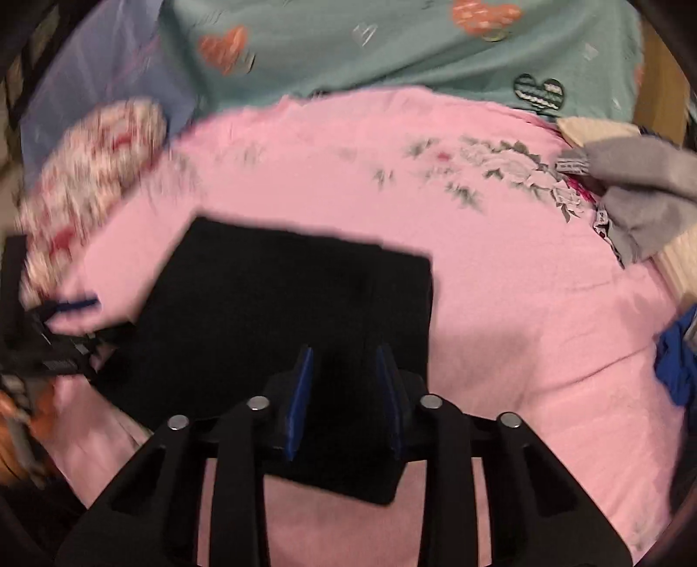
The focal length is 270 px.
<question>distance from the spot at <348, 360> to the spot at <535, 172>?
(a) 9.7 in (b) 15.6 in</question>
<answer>(b) 15.6 in</answer>
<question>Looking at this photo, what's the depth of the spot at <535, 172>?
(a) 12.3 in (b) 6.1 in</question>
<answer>(a) 12.3 in</answer>
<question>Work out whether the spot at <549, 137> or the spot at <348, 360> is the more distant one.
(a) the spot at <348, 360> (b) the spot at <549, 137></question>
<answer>(b) the spot at <549, 137></answer>
